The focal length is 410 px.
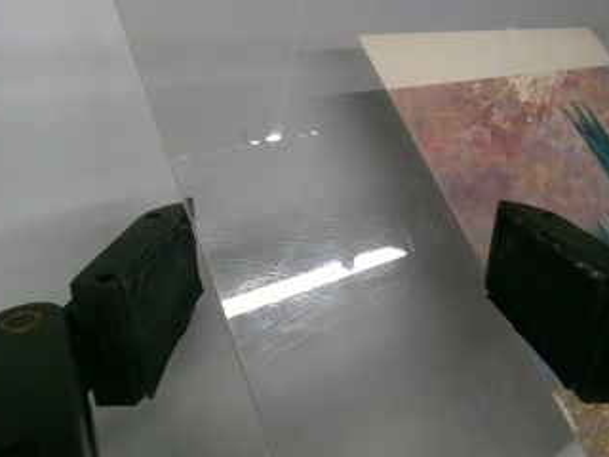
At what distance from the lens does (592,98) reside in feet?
0.53

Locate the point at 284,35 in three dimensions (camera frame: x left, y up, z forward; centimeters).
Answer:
(0.7, 7.2, 15.3)

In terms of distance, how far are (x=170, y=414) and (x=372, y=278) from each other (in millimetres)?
73

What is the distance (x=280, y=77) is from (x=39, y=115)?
0.249ft

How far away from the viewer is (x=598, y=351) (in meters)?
0.06

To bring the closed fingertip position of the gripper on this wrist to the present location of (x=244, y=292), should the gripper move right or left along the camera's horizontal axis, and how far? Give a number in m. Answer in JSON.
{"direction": "left", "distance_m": 0.031}

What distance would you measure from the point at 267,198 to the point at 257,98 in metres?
0.04

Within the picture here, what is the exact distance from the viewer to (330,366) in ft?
0.42

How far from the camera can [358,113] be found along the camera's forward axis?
0.16 metres

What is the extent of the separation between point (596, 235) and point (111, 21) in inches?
6.56

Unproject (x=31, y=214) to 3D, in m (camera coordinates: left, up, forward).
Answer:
(0.071, 0.004, 0.109)

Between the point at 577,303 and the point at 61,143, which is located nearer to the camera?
the point at 577,303

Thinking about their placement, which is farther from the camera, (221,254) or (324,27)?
(324,27)

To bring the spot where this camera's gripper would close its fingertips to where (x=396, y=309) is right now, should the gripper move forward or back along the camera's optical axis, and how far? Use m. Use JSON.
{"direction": "forward", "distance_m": 0.025}

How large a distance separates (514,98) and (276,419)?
0.13 meters

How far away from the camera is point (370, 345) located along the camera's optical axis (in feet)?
0.44

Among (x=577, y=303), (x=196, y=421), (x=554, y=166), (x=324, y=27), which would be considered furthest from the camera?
(x=324, y=27)

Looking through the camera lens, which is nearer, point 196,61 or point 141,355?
point 141,355

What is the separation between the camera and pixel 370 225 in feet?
0.47

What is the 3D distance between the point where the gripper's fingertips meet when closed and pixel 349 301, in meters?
0.03

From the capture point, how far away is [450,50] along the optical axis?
143mm

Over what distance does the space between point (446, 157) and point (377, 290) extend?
49 mm

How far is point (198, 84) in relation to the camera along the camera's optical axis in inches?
5.32

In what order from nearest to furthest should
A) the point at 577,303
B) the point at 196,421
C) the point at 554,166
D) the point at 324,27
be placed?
1. the point at 577,303
2. the point at 196,421
3. the point at 554,166
4. the point at 324,27

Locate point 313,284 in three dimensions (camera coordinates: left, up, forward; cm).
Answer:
(-0.3, -1.8, 13.3)

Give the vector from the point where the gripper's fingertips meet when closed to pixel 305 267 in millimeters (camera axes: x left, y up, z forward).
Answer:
(12, -5, 20)

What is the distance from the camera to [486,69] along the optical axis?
14.5cm
